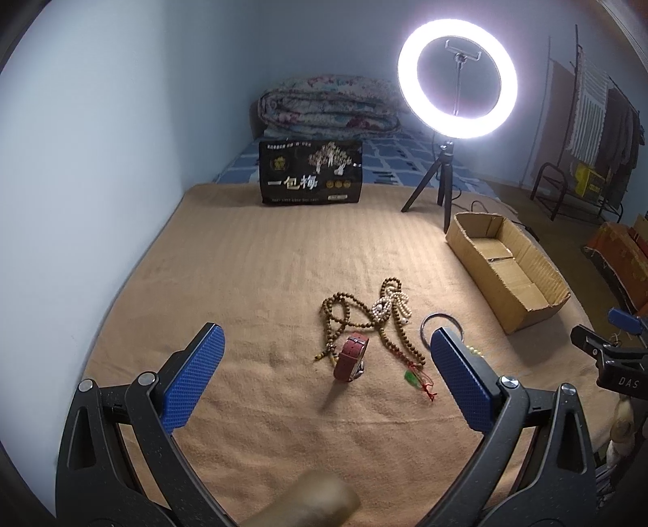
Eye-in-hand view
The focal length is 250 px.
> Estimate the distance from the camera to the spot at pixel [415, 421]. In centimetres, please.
about 22.5 cm
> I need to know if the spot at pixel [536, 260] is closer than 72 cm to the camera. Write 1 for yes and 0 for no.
1
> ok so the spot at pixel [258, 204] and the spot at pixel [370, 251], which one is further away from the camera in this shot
the spot at pixel [258, 204]
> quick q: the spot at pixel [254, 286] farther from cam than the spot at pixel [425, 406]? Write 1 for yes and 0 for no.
1
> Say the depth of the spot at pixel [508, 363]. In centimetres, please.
about 26.7 cm
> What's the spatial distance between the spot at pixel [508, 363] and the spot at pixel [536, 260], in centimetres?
about 24.6 cm
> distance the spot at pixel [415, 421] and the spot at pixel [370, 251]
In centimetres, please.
about 30.5 cm
